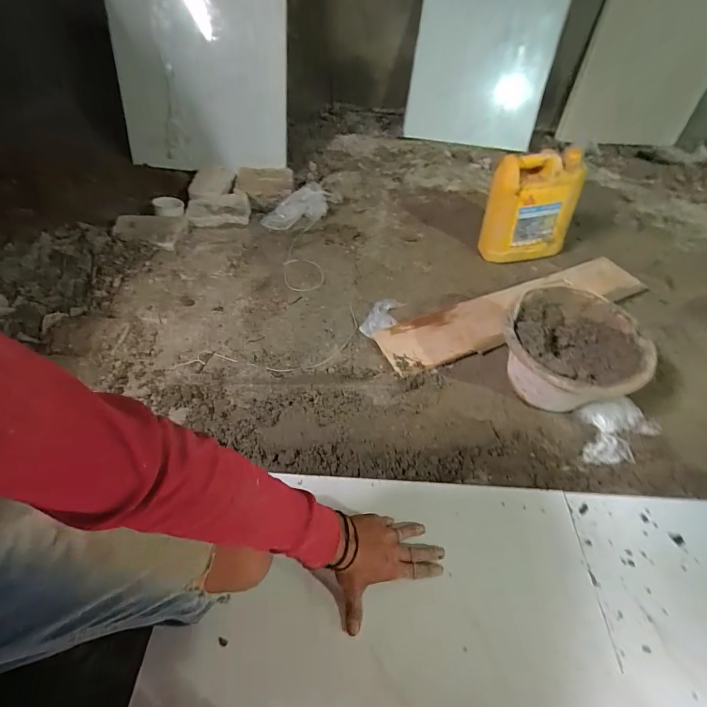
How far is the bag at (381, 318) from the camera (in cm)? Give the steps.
Endpoints: (394, 299), (368, 337)
Physical size: about 11.6 cm
Apparent size = sqrt((394 - 368)^2 + (337 - 299)^2) = 46 px
Focal length: about 370 px
Distance = focal length * physical size / apparent size = 370 * 11.6 / 46 = 93.3 cm
